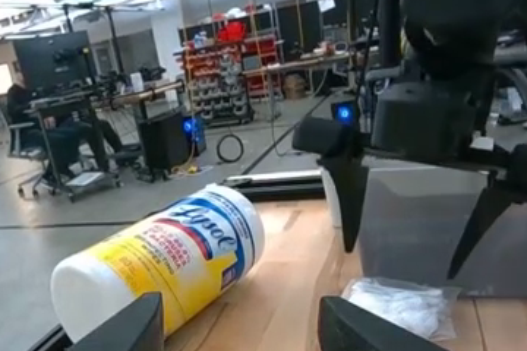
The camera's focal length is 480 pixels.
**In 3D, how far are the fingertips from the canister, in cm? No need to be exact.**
32

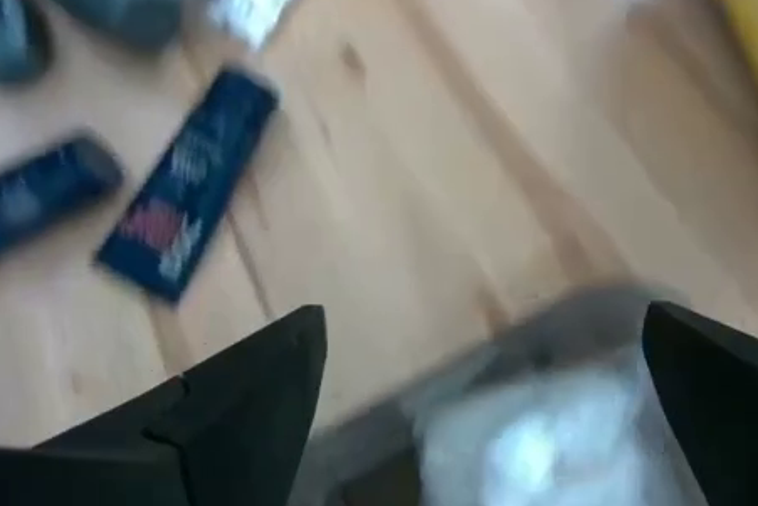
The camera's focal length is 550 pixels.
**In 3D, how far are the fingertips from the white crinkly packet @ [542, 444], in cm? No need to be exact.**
6

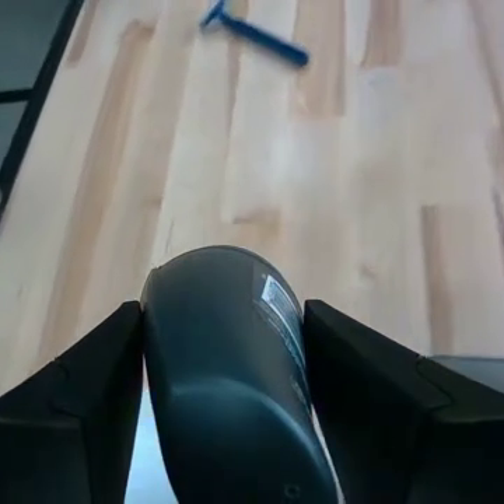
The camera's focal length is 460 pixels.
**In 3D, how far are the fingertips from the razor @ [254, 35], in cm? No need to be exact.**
36

